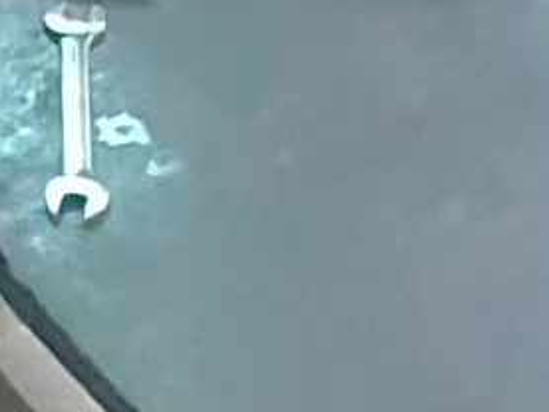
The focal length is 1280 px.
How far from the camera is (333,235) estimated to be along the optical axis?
1.848 ft

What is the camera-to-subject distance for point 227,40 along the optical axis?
651 millimetres

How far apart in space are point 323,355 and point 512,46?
228 millimetres

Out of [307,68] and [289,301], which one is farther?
[307,68]

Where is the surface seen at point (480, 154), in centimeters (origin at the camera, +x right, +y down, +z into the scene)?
(9.6, -2.4, 59.9)

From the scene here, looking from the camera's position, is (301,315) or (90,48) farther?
(90,48)

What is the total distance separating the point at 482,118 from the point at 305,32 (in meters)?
0.10

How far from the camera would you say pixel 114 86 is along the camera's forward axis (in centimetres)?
62.6

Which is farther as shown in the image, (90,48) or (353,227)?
(90,48)

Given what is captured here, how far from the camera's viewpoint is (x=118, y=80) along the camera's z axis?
62.9 centimetres

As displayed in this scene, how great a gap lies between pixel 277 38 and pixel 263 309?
0.557ft

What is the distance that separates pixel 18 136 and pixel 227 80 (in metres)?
0.10

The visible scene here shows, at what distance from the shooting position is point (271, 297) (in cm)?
54.3

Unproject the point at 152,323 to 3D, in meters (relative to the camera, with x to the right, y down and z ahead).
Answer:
(-0.051, 0.049, 0.533)

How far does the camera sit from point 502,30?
0.67 metres

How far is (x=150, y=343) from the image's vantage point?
527 millimetres

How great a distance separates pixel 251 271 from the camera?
552mm

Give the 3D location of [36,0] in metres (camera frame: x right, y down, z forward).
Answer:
(-0.125, -0.108, 0.672)

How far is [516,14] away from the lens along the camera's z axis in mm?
685

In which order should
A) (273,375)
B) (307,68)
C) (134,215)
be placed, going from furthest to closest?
(307,68), (134,215), (273,375)

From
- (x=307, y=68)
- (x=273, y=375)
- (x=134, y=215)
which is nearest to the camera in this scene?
(x=273, y=375)

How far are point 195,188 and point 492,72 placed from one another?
0.17m

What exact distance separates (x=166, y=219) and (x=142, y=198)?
1.7 cm
